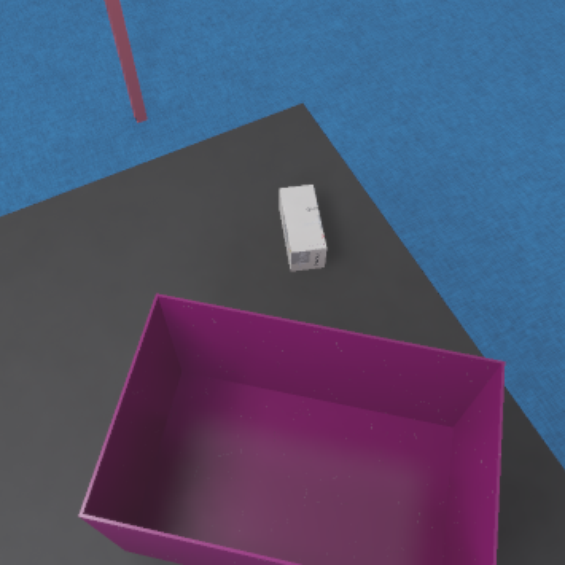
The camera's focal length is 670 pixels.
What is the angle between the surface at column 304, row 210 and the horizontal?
Approx. 0 degrees.
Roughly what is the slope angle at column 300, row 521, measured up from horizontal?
Approx. 0 degrees.
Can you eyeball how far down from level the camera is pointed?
Approx. 61 degrees.
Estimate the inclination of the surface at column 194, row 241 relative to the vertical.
Approx. 90 degrees.
